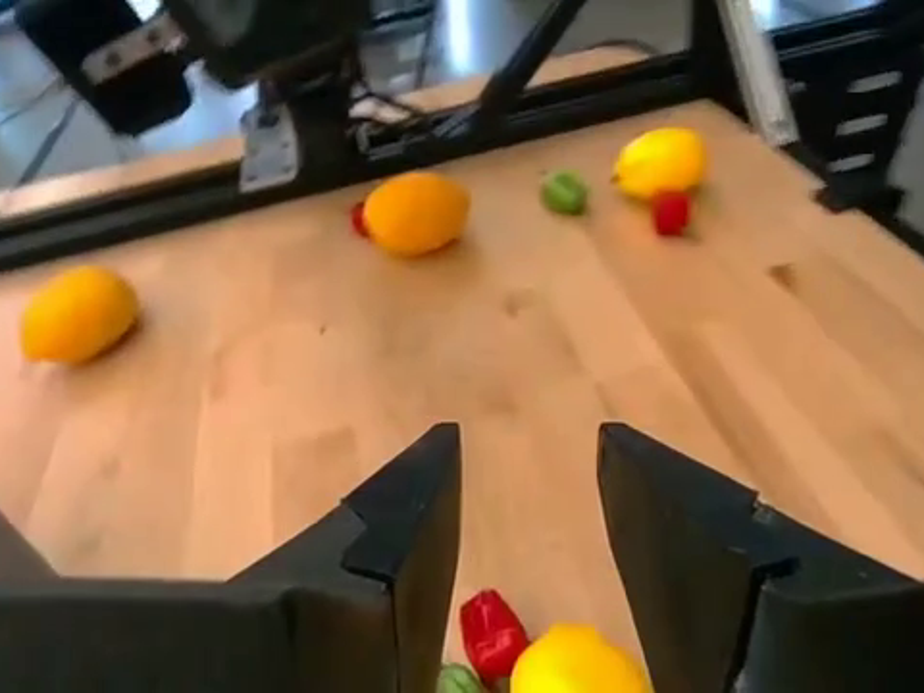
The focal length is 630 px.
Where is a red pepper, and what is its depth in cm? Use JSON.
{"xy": [495, 643], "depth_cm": 24.1}
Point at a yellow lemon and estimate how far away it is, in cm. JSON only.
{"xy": [79, 314], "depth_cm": 41.9}
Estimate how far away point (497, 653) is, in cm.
23.9
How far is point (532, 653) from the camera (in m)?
0.223
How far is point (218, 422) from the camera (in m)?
0.379
